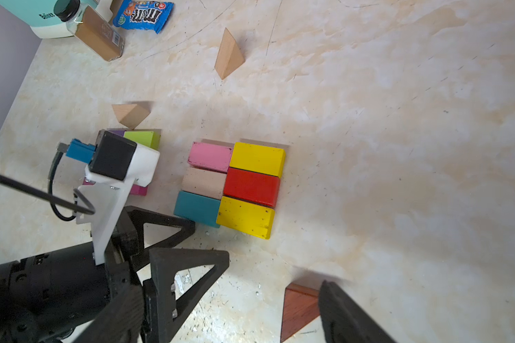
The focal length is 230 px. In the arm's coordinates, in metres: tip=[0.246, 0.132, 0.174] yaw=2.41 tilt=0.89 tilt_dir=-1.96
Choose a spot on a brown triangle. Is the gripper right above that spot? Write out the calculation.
Brown triangle: pixel (300, 312)
Spot straight below the gripper: (292, 274)
Gap right in the image ≈ 0.009 m
Gap up in the image ≈ -0.027 m
Image right, in the arm's axes = (cos(yaw), sin(yaw)) = (cos(2.41), sin(2.41)) = (-0.744, 0.668)
Image up, in the arm's axes = (-sin(yaw), cos(yaw)) = (-0.668, -0.744)
Move = gap right × image right + gap up × image up = 0.009 × (-0.744, 0.668) + (-0.027) × (-0.668, -0.744) = (0.011, 0.026) m
Target = tip + move = (0.246, 0.132) + (0.011, 0.026) = (0.257, 0.158) m
Distance to move = √(0.011² + 0.026²) = 0.028 m
Lined up (within 0.02 m)? 0.028 ≥ 0.02, so no
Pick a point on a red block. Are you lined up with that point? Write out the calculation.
Red block: pixel (254, 187)
Spot straight below the gripper: (292, 274)
Gap right in the image ≈ -0.032 m
Gap up in the image ≈ 0.085 m
Image right, in the arm's axes = (cos(yaw), sin(yaw)) = (cos(2.41), sin(2.41)) = (-0.744, 0.668)
Image up, in the arm's axes = (-sin(yaw), cos(yaw)) = (-0.668, -0.744)
Move = gap right × image right + gap up × image up = -0.032 × (-0.744, 0.668) + 0.085 × (-0.668, -0.744) = (-0.033, -0.085) m
Target = tip + move = (0.246, 0.132) + (-0.033, -0.085) = (0.213, 0.047) m
Distance to move = √((-0.033)² + (-0.085)²) = 0.091 m
Lined up (within 0.02 m)? 0.091 ≥ 0.02, so no
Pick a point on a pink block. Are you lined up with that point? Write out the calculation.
Pink block: pixel (208, 157)
Spot straight below the gripper: (292, 274)
Gap right in the image ≈ -0.091 m
Gap up in the image ≈ 0.127 m
Image right, in the arm's axes = (cos(yaw), sin(yaw)) = (cos(2.41), sin(2.41)) = (-0.744, 0.668)
Image up, in the arm's axes = (-sin(yaw), cos(yaw)) = (-0.668, -0.744)
Move = gap right × image right + gap up × image up = -0.091 × (-0.744, 0.668) + 0.127 × (-0.668, -0.744) = (-0.017, -0.155) m
Target = tip + move = (0.246, 0.132) + (-0.017, -0.155) = (0.229, -0.023) m
Distance to move = √((-0.017)² + (-0.155)²) = 0.156 m
Lined up (within 0.02 m)? 0.156 ≥ 0.02, so no
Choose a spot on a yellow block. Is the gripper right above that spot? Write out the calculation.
Yellow block: pixel (247, 217)
Spot straight below the gripper: (292, 274)
Gap right in the image ≈ -0.041 m
Gap up in the image ≈ 0.053 m
Image right, in the arm's axes = (cos(yaw), sin(yaw)) = (cos(2.41), sin(2.41)) = (-0.744, 0.668)
Image up, in the arm's axes = (-sin(yaw), cos(yaw)) = (-0.668, -0.744)
Move = gap right × image right + gap up × image up = -0.041 × (-0.744, 0.668) + 0.053 × (-0.668, -0.744) = (-0.005, -0.067) m
Target = tip + move = (0.246, 0.132) + (-0.005, -0.067) = (0.241, 0.065) m
Distance to move = √((-0.005)² + (-0.067)²) = 0.067 m
Lined up (within 0.02 m)? 0.067 ≥ 0.02, so no
